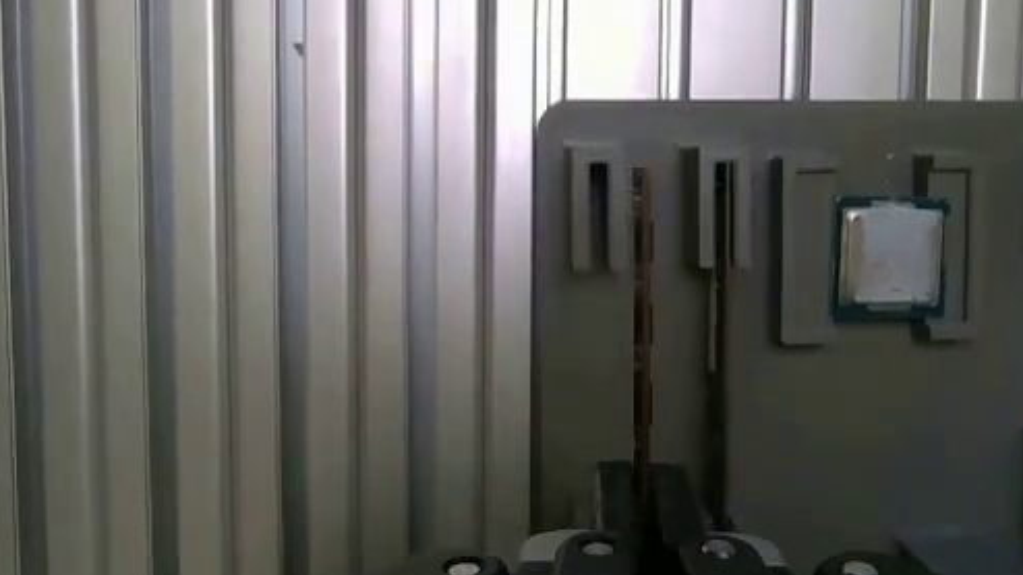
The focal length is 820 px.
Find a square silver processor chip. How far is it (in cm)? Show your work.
Pixel: (891, 267)
Endpoints: (888, 309), (892, 204)
Apparent span = √((892 - 888)² + (309 - 204)²) = 105 px
Real span ≈ 3.2 cm
Depth = focal length · real span / apparent span = 820 · 3.2 / 105 = 25.0 cm
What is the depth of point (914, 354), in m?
0.261
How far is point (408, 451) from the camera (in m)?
0.258
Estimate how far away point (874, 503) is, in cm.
26.4
